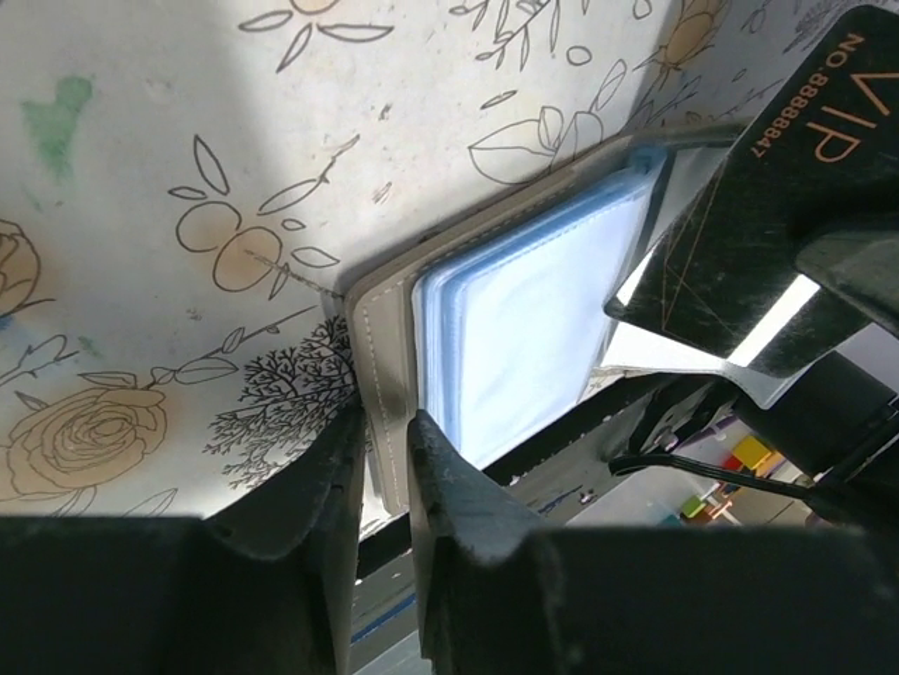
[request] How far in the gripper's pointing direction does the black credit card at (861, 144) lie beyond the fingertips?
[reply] 19 millimetres
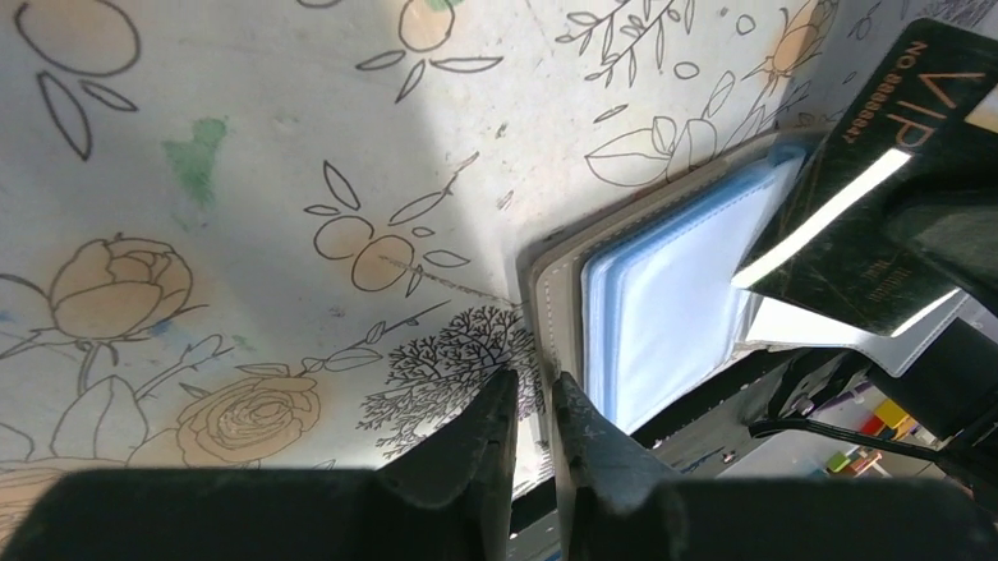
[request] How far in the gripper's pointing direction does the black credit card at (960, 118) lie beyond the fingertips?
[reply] 25 millimetres
